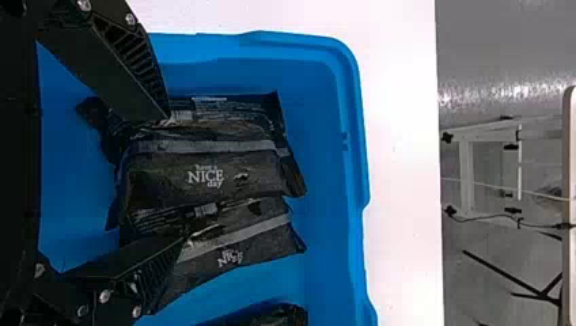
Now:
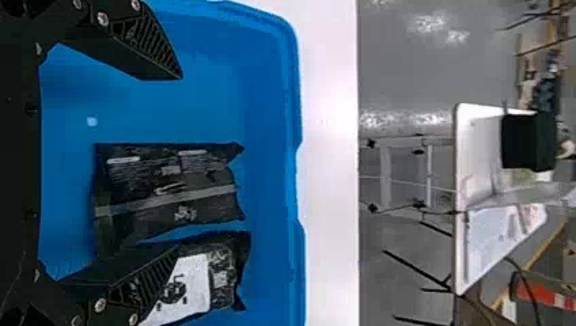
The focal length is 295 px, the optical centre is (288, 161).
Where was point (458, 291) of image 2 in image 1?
[575, 322]
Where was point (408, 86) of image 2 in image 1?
[490, 61]
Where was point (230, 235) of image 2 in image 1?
[283, 311]
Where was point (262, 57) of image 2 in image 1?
[312, 90]
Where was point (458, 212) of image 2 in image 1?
[572, 226]
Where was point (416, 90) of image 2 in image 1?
[500, 64]
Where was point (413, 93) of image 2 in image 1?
[497, 68]
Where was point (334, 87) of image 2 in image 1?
[407, 102]
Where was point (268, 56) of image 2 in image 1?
[319, 88]
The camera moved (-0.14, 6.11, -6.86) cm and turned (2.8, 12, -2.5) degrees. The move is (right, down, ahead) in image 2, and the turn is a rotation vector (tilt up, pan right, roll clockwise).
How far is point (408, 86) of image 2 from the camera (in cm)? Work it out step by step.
Match in image 1: (490, 61)
Lens distortion: small
Corrected for the turn = (490, 61) rotated by (-2.8, -12, 2.5) degrees = (411, 93)
Disparity in y = 93 − 86 = 7 px, too small to triangulate
Depth by eye ≈ 201.6 cm
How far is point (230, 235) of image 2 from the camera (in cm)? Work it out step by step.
Match in image 1: (283, 311)
Lens distortion: small
Corrected for the turn = (283, 311) rotated by (-2.8, -12, 2.5) degrees = (212, 333)
Disparity in y = 333 − 235 = 98 px
Pixels from centre = 333 − 161 = 172 px
Depth = (focal length × move down − pixels from centre × move ahead) ÷ disparity = (295 × 6.11 − 172 × (-6.86)) ÷ 98 = (1802.45 − (-1179.92)) ÷ 98 = 2982.37 ÷ 98 = 30.4 cm
